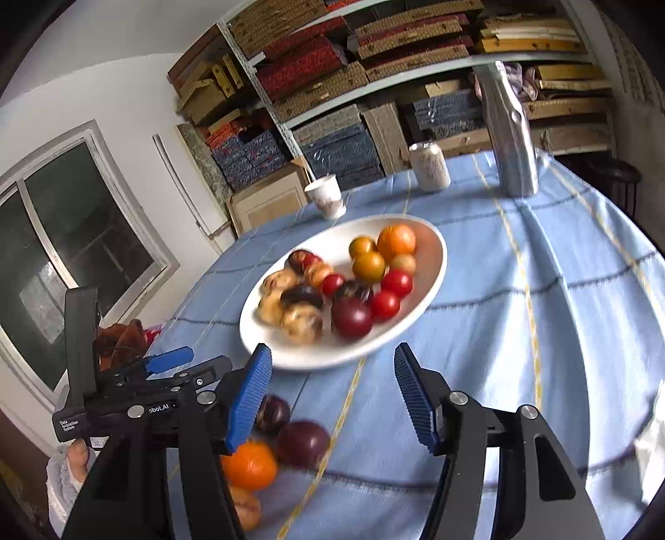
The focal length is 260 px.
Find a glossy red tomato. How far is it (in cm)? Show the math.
Position in the image: (398, 282)
Opposite edges: (384, 276), (412, 289)
Apparent size = sqrt((412 - 384)**2 + (289 - 276)**2) = 31 px
True size ~ 2.9 cm
Depth = focal length * true size / apparent size = 260 * 2.9 / 31 = 24.3 cm
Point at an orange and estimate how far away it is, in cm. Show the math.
Position in the image: (395, 239)
Opposite edges: (377, 249), (414, 233)
Apparent size = sqrt((414 - 377)**2 + (249 - 233)**2) = 40 px
True size ~ 4.7 cm
Depth = focal length * true size / apparent size = 260 * 4.7 / 40 = 30.6 cm
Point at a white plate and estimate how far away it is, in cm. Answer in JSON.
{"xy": [328, 244], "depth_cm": 39.0}
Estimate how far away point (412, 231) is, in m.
0.30
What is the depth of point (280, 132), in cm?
126.0
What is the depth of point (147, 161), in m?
1.12
